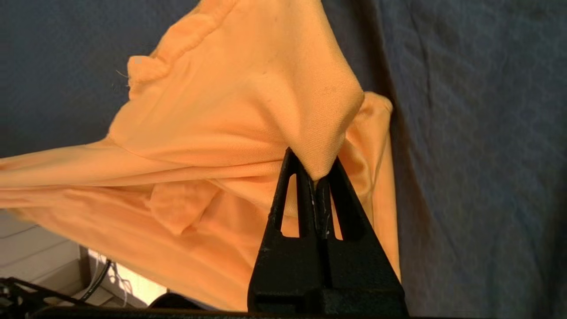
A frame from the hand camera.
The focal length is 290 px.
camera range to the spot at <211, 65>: 18 cm
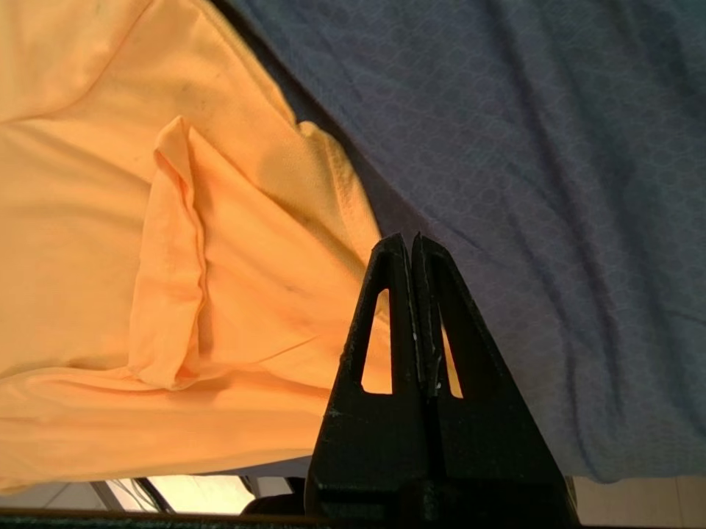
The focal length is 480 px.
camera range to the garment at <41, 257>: 30 cm
